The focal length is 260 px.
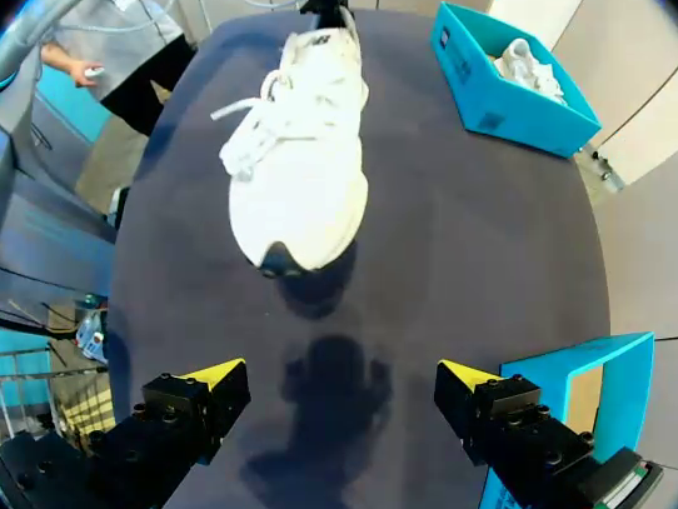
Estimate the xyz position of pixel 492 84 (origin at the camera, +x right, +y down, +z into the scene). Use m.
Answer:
(0.236, -0.271, 0.297)

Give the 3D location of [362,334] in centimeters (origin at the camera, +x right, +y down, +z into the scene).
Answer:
(2.9, 10.1, 32.3)

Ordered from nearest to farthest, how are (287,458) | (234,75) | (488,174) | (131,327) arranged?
(287,458), (131,327), (488,174), (234,75)

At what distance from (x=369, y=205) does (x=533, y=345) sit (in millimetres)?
340

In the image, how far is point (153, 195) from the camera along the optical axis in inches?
14.96

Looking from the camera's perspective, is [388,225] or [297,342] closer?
[297,342]

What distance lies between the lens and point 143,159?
1.327ft

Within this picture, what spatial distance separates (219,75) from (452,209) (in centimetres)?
58.0

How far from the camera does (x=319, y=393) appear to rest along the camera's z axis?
0.991 feet

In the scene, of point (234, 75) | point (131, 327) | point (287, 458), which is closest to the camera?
point (287, 458)

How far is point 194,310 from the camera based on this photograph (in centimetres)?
32.9

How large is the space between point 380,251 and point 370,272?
0.102 ft

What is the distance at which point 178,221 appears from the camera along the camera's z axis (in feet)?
1.198

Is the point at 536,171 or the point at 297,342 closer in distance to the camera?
the point at 297,342

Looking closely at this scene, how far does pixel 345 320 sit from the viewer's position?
328 mm

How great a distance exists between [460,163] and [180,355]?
534 mm

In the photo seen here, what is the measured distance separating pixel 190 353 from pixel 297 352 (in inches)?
6.24

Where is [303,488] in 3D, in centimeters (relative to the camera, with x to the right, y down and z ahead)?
(-5.2, 32.9, 26.0)

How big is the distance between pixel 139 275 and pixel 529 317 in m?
0.630

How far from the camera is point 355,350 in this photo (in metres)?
0.317

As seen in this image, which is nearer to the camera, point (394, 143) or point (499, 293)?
point (499, 293)

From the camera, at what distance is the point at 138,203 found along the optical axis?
0.377 metres

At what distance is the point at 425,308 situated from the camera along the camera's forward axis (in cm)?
33.1
